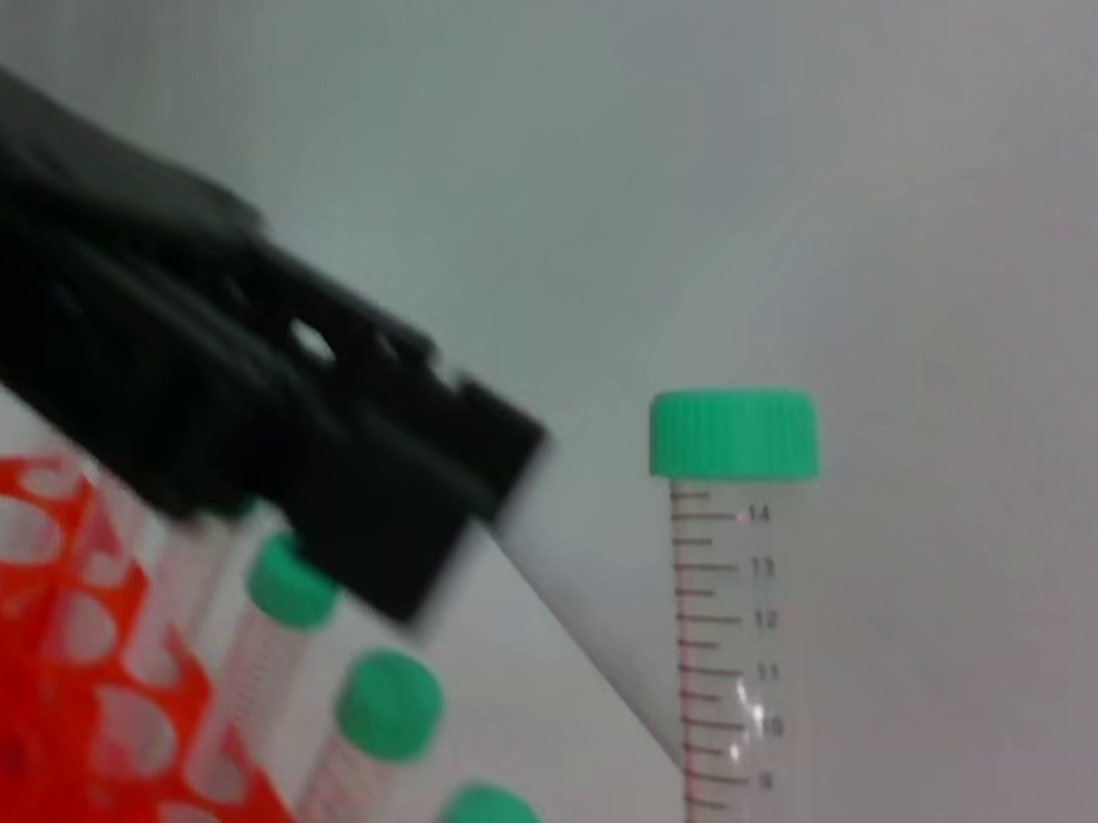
How much is the width of the green cap at (x=391, y=701)?
0.7 in, roughly.
Estimate depth: the green cap at (x=391, y=701).
The camera is 10.7 in from the green cap at (x=391, y=701).
